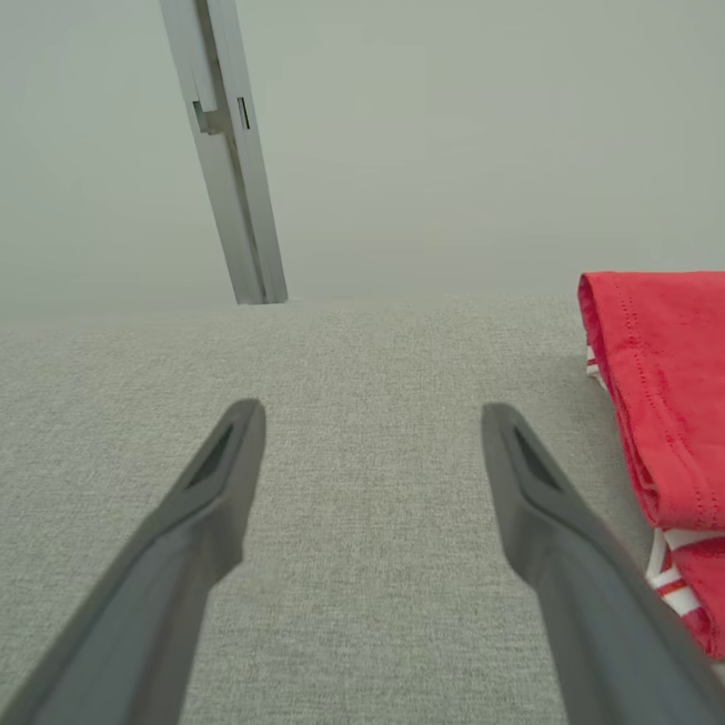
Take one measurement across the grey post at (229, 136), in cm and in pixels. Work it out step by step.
Real size ≈ 8.3 cm
Endpoints: (195, 143), (260, 130)
Apparent size = √((260 − 195)² + (143 − 130)²) = 66 px
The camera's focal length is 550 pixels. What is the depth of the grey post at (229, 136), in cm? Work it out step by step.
Distance from the camera = focal length × real size / apparent size = 550 × 8.3 / 66 = 69.2 cm
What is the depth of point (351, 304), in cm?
44.0
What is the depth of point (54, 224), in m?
0.741
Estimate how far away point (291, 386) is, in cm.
33.4
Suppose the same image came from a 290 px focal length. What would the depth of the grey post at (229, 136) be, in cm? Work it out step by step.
Distance from the camera = focal length × real size / apparent size = 290 × 8.3 / 66 = 36.5 cm
